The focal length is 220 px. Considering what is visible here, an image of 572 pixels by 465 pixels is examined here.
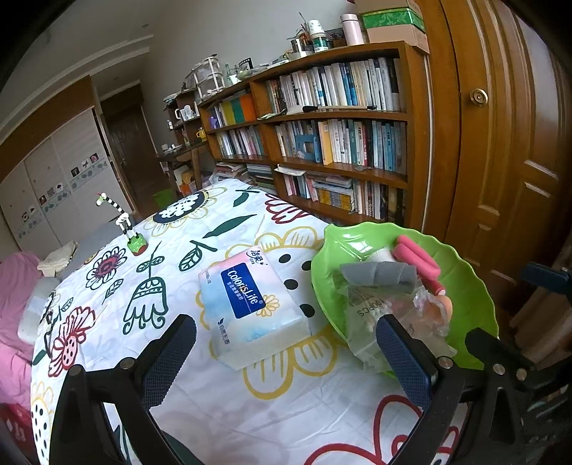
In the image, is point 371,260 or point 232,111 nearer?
point 371,260

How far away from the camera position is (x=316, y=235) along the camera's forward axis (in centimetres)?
34.9

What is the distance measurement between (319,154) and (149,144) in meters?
4.958

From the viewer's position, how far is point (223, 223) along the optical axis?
431mm

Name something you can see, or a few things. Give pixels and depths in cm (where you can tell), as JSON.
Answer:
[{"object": "floral tablecloth", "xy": [215, 411], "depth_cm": 17.0}, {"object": "striped giraffe toy", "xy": [125, 229], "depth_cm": 38.0}, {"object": "pink foam curler", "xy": [418, 261]}, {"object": "green leaf-shaped plate", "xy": [465, 286], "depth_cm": 18.9}, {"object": "tissue pack", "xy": [250, 300], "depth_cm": 20.9}, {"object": "grey rolled cloth", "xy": [379, 274], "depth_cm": 20.4}]

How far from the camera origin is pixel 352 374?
18.3cm

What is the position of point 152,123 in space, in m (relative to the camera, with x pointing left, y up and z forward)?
(2.838, 2.704, 3.398)

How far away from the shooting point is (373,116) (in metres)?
0.618

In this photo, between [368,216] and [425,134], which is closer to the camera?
[425,134]

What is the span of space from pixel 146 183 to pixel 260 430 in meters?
4.996

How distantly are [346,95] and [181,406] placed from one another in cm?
101.5

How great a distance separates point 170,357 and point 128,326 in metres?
0.280

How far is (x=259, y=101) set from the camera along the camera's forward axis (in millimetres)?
967

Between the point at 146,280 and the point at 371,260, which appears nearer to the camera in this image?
the point at 371,260

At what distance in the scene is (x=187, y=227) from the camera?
1.477 ft

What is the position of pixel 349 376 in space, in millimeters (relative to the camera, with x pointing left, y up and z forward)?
(-59, -119, 182)

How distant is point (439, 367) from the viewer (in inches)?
2.37

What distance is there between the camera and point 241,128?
1323 mm
